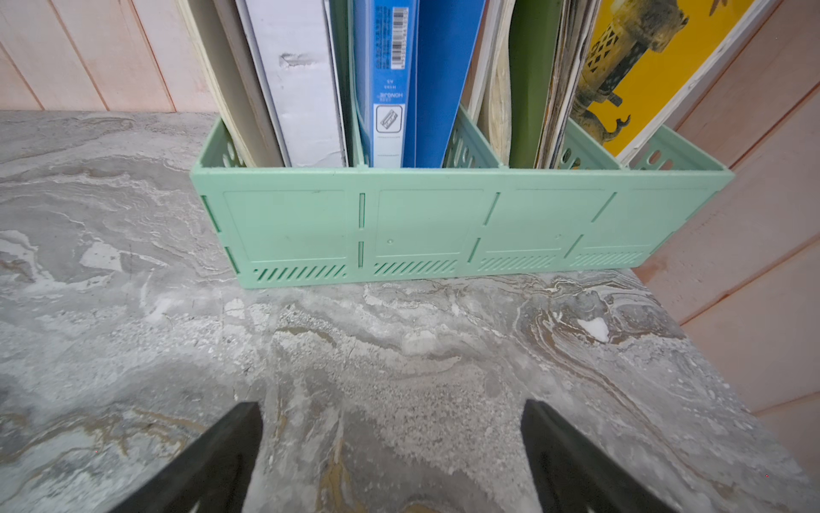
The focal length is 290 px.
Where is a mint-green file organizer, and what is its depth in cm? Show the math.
Position in the image: (360, 223)
Edge pixels: (204, 205), (721, 187)
Size in pixels = √((721 − 204)² + (205 − 187)²) = 517 px
Physical size ≈ 32.3 cm
Depth = focal length × physical size ÷ size in pixels = 290 × 32.3 ÷ 517 = 18.1 cm
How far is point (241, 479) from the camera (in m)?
0.084
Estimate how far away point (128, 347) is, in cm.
17.2
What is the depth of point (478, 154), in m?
0.191
